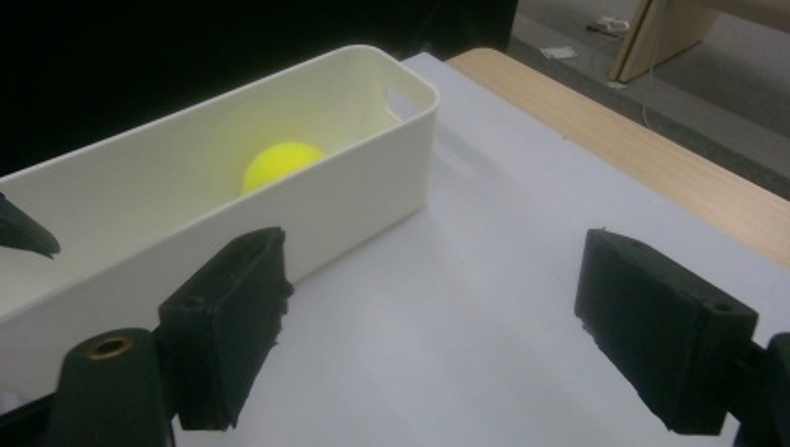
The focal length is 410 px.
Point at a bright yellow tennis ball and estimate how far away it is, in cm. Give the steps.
Location: (286, 157)
Edges: (244, 177), (311, 145)
Span in the image = √((311 - 244)² + (177 - 145)²) = 74 px
Real span ≈ 5.0 cm
Distance from the camera = focal length × real span / span in the image = 410 × 5.0 / 74 = 27.7 cm
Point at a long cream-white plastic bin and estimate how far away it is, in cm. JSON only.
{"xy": [140, 205], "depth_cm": 26.2}
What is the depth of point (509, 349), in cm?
24.4
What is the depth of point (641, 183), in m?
0.35
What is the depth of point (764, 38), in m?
1.74
